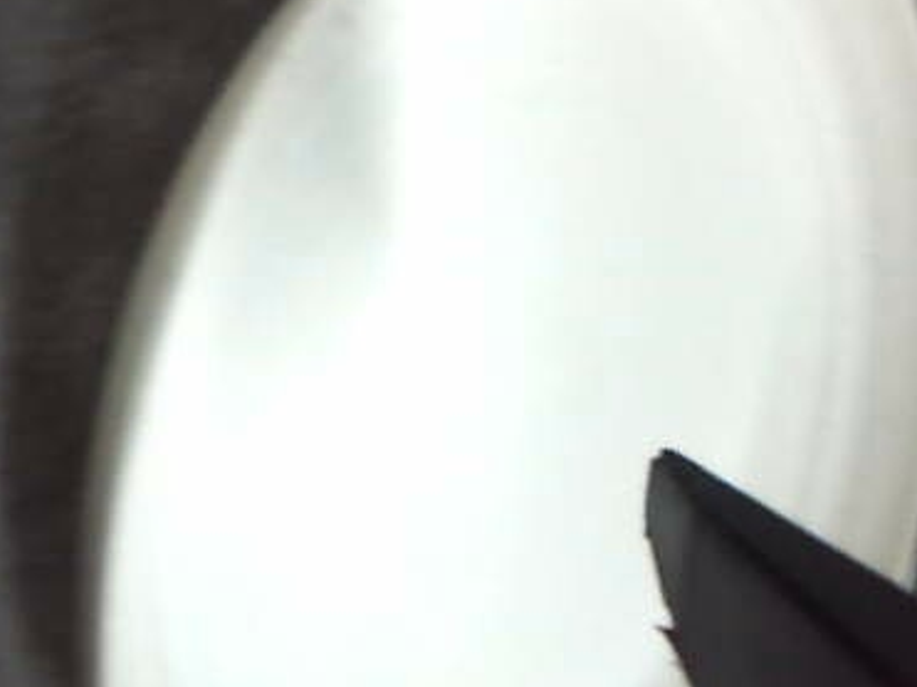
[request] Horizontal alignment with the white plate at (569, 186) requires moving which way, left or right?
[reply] right
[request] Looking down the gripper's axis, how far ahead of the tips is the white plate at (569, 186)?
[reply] 8.2 cm
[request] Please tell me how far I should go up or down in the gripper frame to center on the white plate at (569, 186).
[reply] 0.7 cm up
